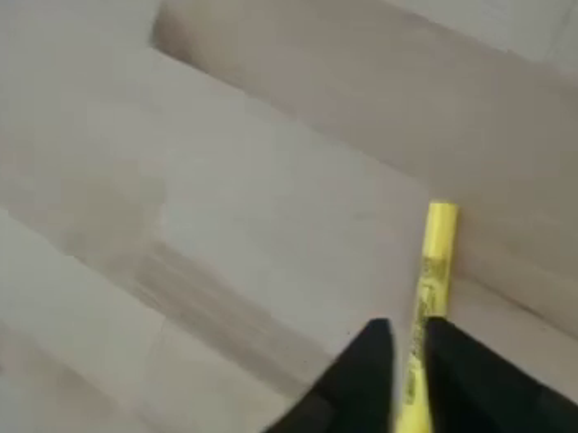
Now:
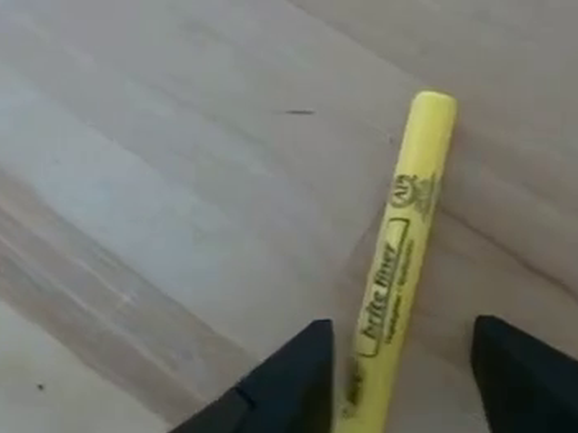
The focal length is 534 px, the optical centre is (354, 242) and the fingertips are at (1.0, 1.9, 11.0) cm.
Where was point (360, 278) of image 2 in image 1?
[409, 320]
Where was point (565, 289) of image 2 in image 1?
[545, 318]
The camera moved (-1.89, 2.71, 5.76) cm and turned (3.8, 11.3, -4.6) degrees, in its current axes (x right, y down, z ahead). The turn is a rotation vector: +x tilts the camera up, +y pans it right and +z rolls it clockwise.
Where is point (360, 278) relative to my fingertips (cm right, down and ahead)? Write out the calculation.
In image 1: (409, 320)
Lens distortion: small
With the camera's turn undone = (409, 320) rotated by (-3.8, -11.3, 4.6) degrees = (295, 357)
Shift in y = 357 − 278 = 79 px
Pixels from centre = 357 − 242 = 115 px
Depth = (focal length × move down − pixels from centre × move ahead) / shift = (534 × 2.71 − 115 × 5.76) / 79 = (1447.14 − 662.4) / 79 = 784.74 / 79 = 9.9 cm
Right of the camera = (x − centre x) × depth / focal length = (360 − 354) × 9.9 / 534 = 0.1 cm
Down from the camera = (y − centre y) × depth / focal length = (278 − 242) × 9.9 / 534 = 0.7 cm
Offset = (right, down, depth) − fingertips = (0.1, 0.7, 9.9) − (1.0, 1.9, 11.0) = (-0.9, -1.2, -1.1) cm
Between the fingers? maybe
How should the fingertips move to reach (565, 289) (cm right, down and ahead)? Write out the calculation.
In image 1: (545, 318)
Lens distortion: small
With the camera's turn undone = (545, 318) rotated by (-3.8, -11.3, 4.6) degrees = (427, 361)
Shift in x = 427 − 565 = -138 px
Pixels from centre = 427 − 354 = 73 px
Depth = (focal length × move right − pixels from centre × move ahead) / shift = (534 × (-1.89) − 73 × 5.76) / (-138) = (-1009.26 − 420.48) / (-138) = -1429.74 / (-138) = 10.4 cm
Right of the camera = (x − centre x) × depth / focal length = (565 − 354) × 10.4 / 534 = 4.1 cm
Down from the camera = (y − centre y) × depth / focal length = (289 − 242) × 10.4 / 534 = 0.9 cm
Offset = (right, down, depth) − fingertips = (4.1, 0.9, 10.4) − (1.0, 1.9, 11.0) = (3.1, -1.0, -0.6) cm
Between the fingers? maybe
